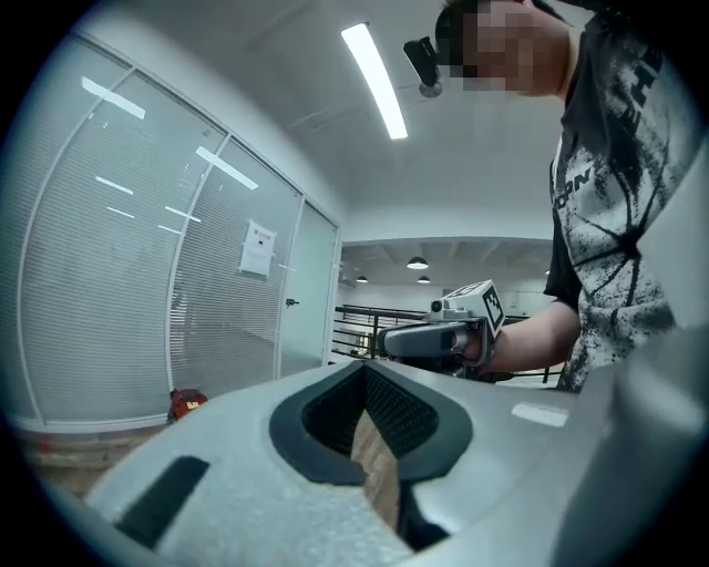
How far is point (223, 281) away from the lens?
116.7 cm

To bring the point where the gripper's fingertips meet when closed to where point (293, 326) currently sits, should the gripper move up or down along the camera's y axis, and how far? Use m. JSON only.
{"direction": "down", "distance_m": 0.526}

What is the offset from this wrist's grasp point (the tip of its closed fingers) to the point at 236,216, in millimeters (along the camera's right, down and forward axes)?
(-1091, -607, 1122)

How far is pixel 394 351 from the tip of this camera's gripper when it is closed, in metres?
0.060

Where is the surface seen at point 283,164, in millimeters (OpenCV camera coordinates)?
(-877, -1325, 1608)

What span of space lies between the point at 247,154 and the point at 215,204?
0.626 m

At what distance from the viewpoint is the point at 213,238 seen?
3.501 feet

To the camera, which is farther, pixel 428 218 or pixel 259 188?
pixel 428 218

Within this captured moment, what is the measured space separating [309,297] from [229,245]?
123.2 centimetres

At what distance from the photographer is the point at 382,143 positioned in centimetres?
230.4

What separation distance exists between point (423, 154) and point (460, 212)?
1.282m

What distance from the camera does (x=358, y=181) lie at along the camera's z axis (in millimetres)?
3072

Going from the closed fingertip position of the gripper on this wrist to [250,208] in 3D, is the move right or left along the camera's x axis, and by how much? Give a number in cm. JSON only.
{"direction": "left", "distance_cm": 103.4}

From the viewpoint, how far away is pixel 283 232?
1.735 metres

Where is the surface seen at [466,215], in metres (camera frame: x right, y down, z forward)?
(1.639, -0.971, 2.198)

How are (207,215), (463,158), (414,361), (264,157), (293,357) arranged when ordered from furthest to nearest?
(463,158), (293,357), (264,157), (207,215), (414,361)

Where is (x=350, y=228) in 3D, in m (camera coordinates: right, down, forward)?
(-0.155, -0.918, 2.957)

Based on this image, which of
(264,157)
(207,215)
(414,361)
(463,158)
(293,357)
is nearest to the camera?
(414,361)

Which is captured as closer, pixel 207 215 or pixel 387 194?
pixel 207 215

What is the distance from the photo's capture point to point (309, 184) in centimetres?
205.5

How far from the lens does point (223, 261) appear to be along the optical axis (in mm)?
1160

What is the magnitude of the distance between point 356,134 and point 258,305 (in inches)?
110.82

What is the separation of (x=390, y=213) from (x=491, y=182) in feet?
5.950

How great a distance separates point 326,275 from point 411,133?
267.5cm

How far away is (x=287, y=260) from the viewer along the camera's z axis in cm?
182.3

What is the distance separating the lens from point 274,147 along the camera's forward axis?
1.457m
